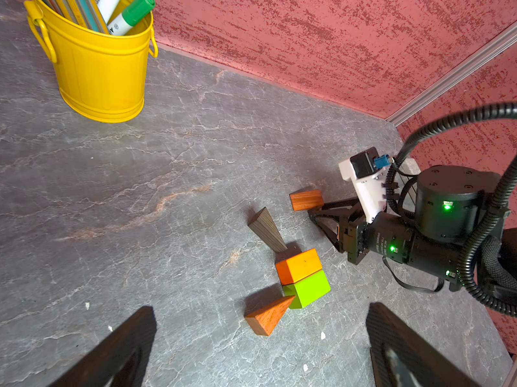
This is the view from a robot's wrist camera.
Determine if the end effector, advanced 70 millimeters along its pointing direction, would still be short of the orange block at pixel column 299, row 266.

yes

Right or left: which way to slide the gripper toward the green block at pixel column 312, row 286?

right

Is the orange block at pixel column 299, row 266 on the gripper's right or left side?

right

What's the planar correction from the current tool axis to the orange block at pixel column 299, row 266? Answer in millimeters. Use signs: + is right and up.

53, -137

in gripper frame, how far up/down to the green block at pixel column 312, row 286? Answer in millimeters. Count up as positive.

-159

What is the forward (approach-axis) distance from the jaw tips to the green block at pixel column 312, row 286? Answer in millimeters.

152

